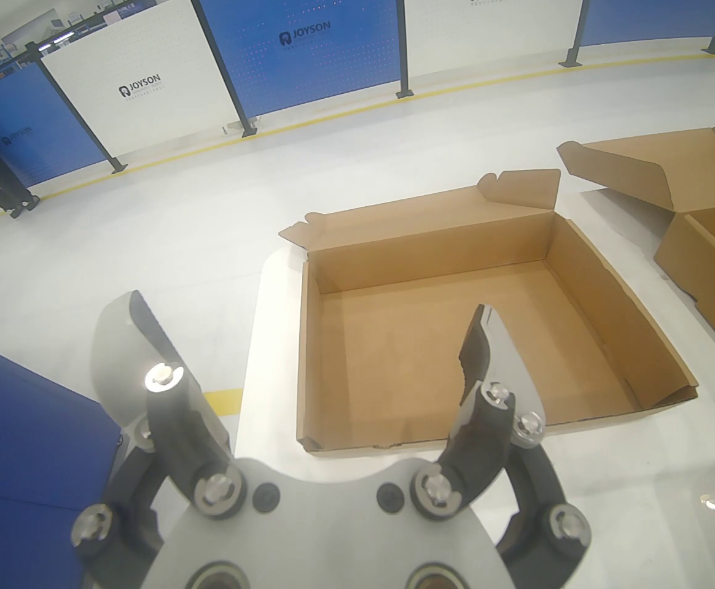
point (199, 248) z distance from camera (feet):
5.9
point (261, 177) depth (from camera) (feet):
7.3
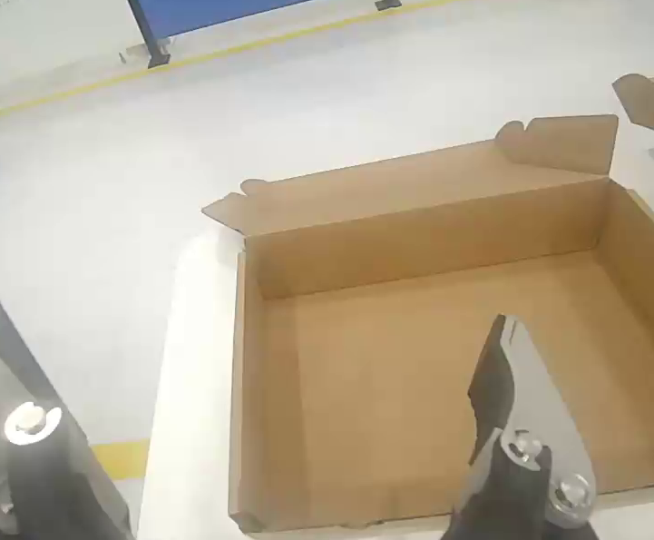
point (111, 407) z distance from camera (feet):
4.0
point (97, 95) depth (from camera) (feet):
9.0
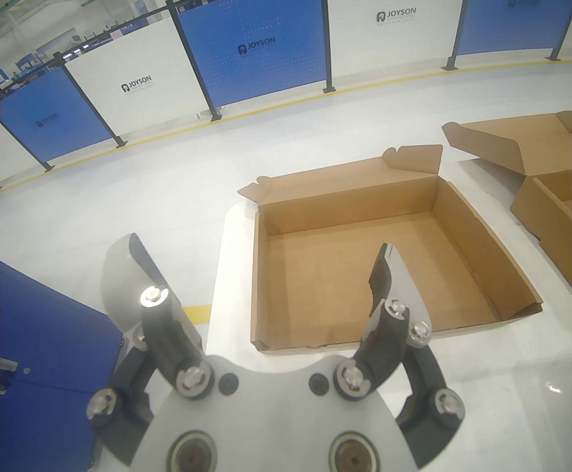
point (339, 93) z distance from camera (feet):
8.6
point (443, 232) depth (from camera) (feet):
1.1
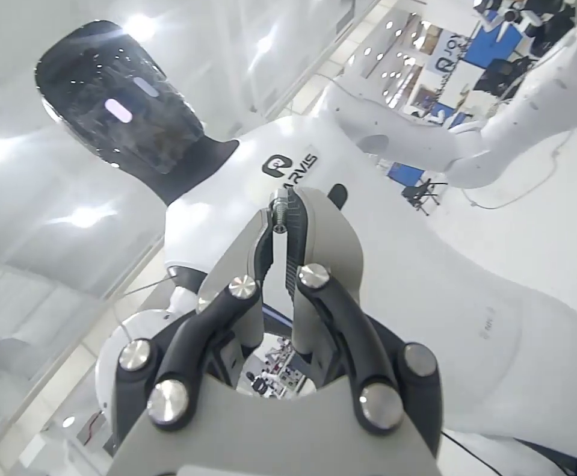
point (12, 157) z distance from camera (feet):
7.9
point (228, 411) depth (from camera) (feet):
0.2
